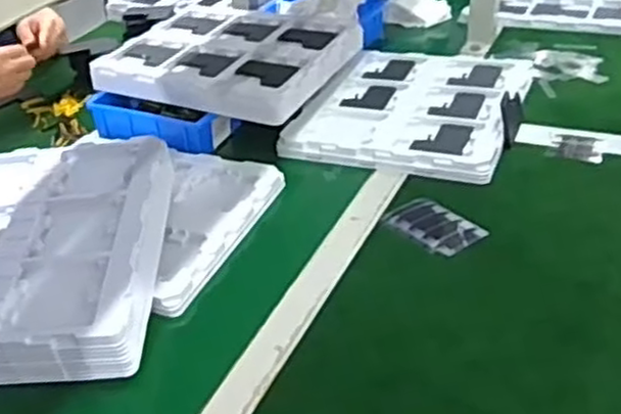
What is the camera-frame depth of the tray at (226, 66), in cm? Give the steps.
Edges: (94, 89), (362, 44)
Physical size across the line of sight ~ 41.7 cm
Size in the image = sqrt((362 - 94)**2 + (89 - 44)**2) = 272 px
Focal length ~ 720 px
Distance from the camera = focal length * physical size / size in the image = 720 * 41.7 / 272 = 110.4 cm
